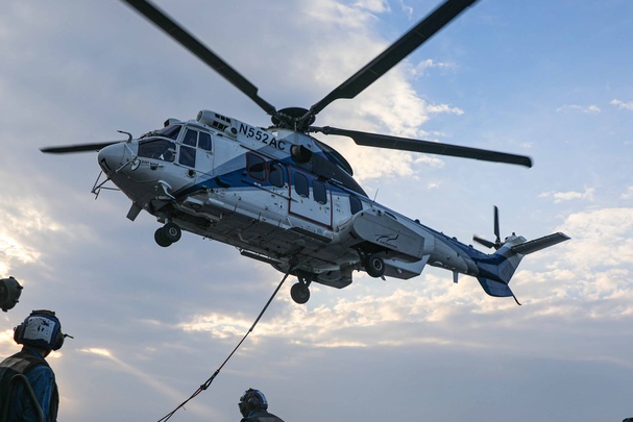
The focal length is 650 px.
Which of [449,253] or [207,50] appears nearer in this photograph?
[207,50]

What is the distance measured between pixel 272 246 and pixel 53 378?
463 inches

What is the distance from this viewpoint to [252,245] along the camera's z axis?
1638 cm

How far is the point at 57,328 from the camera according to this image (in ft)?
16.6

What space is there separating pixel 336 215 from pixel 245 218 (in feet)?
9.41

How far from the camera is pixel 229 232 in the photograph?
1564 centimetres

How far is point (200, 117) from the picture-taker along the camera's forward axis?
15.8m

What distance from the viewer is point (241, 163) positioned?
15.5m

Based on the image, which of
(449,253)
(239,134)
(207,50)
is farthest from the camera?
(449,253)

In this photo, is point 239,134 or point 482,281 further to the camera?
point 482,281

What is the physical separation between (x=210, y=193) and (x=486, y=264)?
11282 mm

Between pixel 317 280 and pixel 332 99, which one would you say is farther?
pixel 317 280

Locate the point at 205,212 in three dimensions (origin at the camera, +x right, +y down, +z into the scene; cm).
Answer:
(-249, 3, 1468)

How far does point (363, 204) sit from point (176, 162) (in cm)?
562

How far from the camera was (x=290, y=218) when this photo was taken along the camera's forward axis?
1587cm

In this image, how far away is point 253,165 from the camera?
15.7m

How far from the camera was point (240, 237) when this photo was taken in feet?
52.1

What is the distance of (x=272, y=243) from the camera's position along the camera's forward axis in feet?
53.7

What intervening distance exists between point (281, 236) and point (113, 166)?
433 cm

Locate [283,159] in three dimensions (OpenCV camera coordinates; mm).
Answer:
(-841, -1275, 16458)

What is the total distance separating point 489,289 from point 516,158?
6.90m

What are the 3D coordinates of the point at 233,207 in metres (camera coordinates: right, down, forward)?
(-1.91, -0.07, 14.90)

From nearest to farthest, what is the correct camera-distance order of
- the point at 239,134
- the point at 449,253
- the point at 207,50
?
the point at 207,50, the point at 239,134, the point at 449,253
